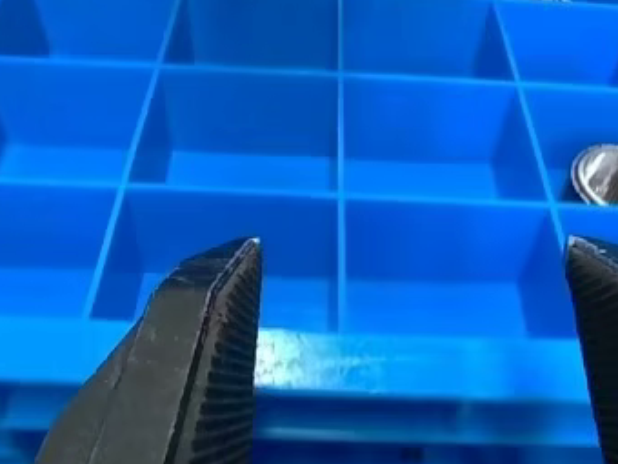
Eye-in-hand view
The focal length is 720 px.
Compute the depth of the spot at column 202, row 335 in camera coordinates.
3.0 inches

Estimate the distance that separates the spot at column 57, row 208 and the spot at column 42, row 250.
0.6 inches

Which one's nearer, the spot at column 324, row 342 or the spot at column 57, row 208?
the spot at column 324, row 342

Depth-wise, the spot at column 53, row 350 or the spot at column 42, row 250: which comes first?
the spot at column 53, row 350

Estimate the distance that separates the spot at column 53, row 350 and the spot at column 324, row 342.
1.9 inches

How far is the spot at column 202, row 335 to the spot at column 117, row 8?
7.4 inches

